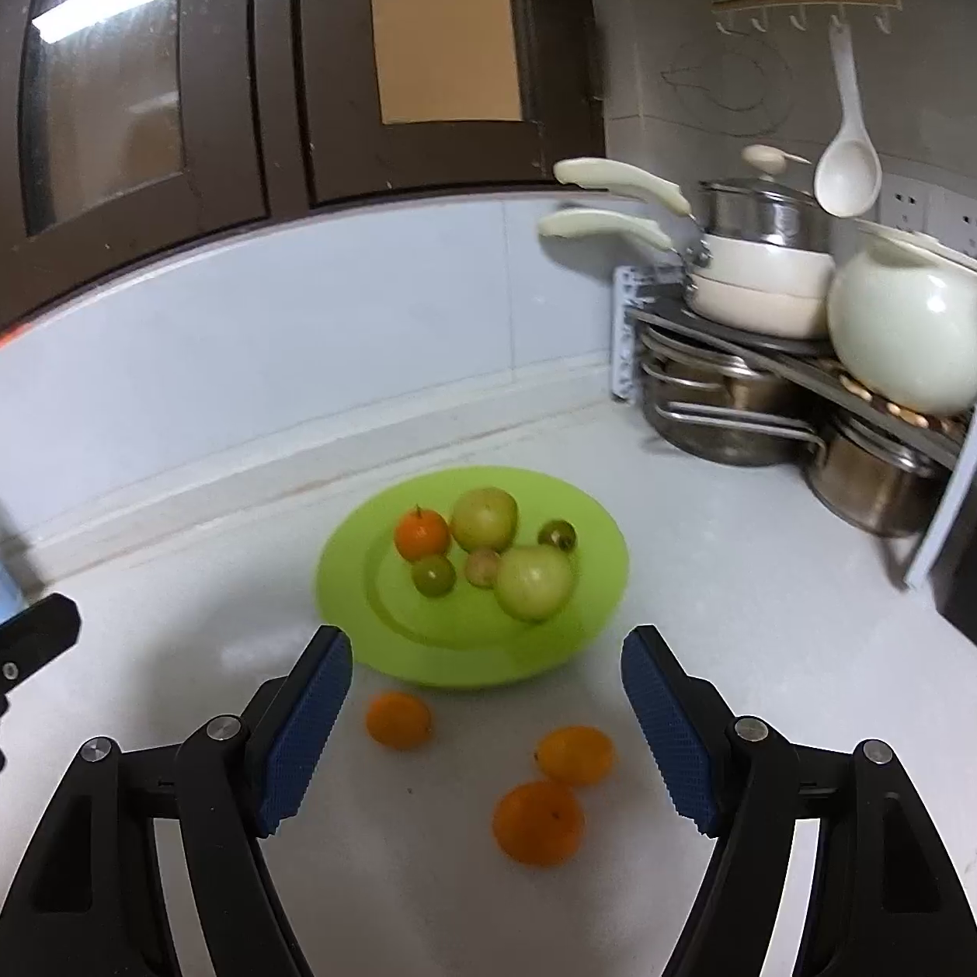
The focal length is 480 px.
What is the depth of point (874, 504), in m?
0.320
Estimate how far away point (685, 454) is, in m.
0.459
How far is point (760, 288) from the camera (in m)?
0.341
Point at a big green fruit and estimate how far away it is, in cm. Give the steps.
Pixel: (533, 585)
Edge pixels: (525, 620), (543, 545)
Apparent size = √((543 - 525)² + (620 - 545)²) = 77 px
Real size ≈ 4.7 cm
Distance from the camera = focal length · real size / apparent size = 480 · 4.7 / 77 = 29.3 cm
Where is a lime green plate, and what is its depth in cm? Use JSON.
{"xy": [460, 641], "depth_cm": 28.7}
